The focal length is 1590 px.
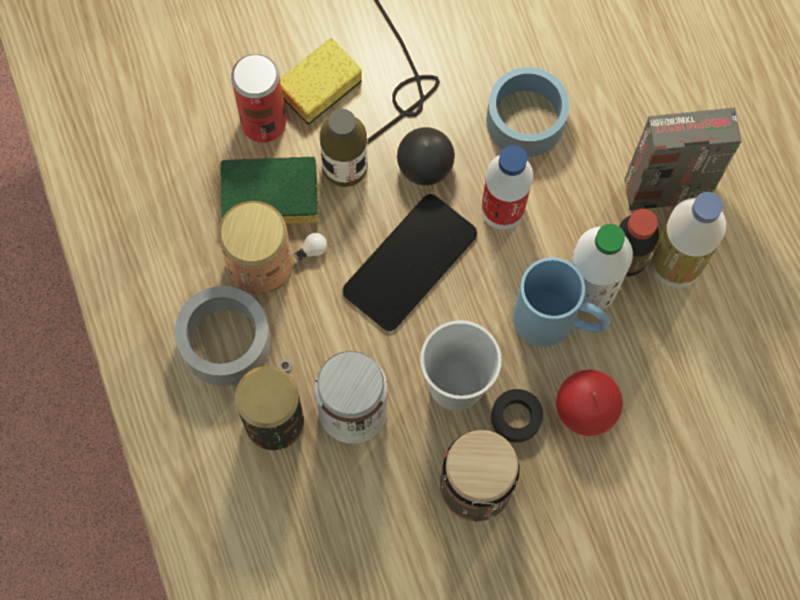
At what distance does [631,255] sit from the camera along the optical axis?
1.692 metres

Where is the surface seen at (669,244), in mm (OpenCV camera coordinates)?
(290, -60, 1715)

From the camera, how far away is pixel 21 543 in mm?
2405

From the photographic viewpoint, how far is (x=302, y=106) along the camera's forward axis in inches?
72.21

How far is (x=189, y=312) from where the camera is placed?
1746 millimetres

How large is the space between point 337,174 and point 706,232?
1.387 feet

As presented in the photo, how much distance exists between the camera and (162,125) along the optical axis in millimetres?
1863

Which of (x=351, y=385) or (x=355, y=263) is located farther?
(x=355, y=263)

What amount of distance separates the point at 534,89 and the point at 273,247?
38.9 centimetres

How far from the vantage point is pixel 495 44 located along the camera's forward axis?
1.897 m

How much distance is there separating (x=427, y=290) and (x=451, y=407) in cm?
14.4

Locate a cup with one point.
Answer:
(460, 364)

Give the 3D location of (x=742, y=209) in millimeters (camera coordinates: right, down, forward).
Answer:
(395, -104, 1838)

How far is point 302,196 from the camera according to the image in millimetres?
1805

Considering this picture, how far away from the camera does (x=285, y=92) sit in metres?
1.843

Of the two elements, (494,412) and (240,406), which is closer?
(240,406)

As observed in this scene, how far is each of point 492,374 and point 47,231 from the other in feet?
3.616

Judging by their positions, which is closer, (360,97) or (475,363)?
(475,363)
